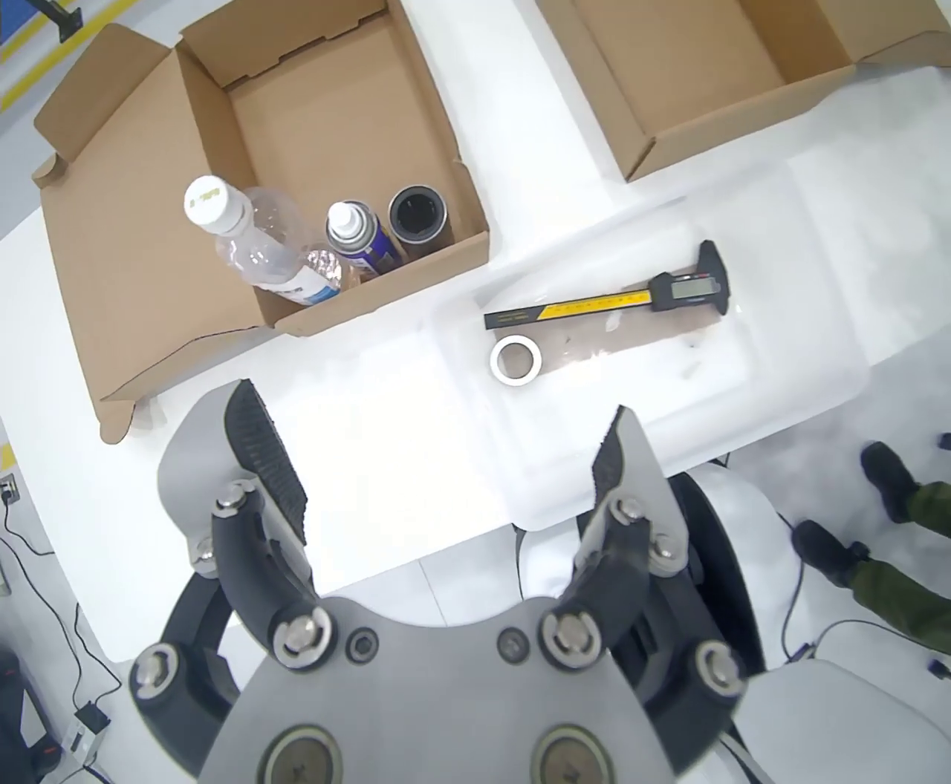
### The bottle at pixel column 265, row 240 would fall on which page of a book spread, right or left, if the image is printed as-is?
left

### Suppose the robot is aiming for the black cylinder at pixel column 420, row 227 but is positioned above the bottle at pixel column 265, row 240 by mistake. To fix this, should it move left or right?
right

